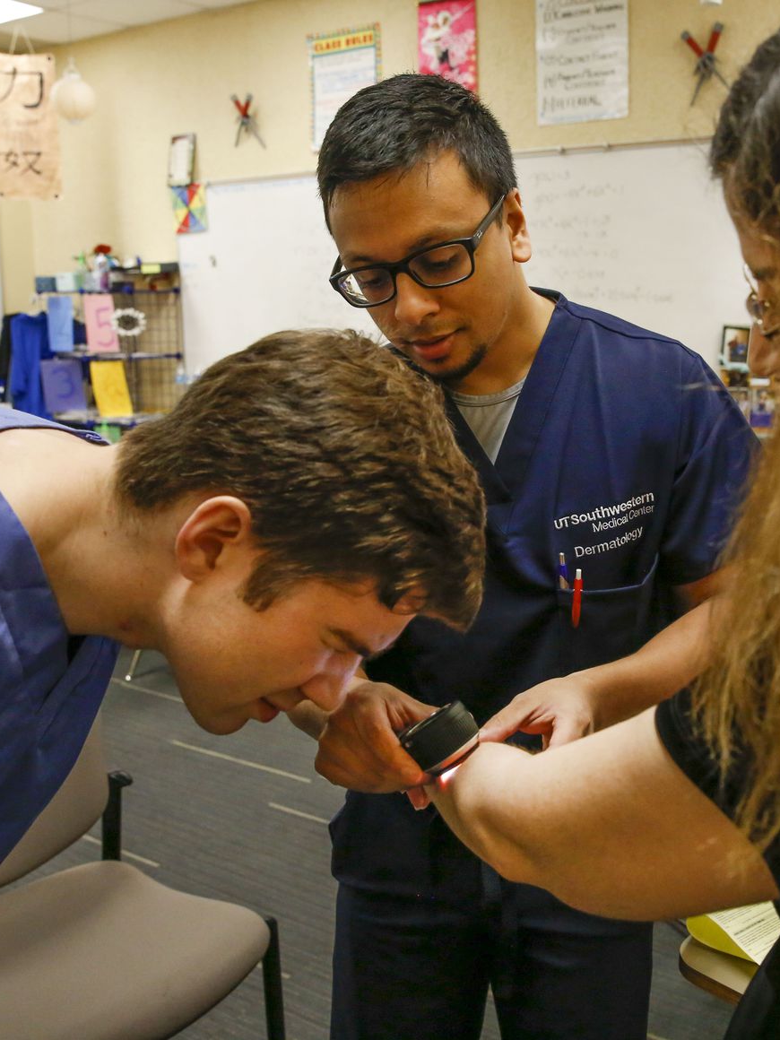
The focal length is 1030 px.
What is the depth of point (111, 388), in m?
4.934
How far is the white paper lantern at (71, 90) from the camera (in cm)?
456.6
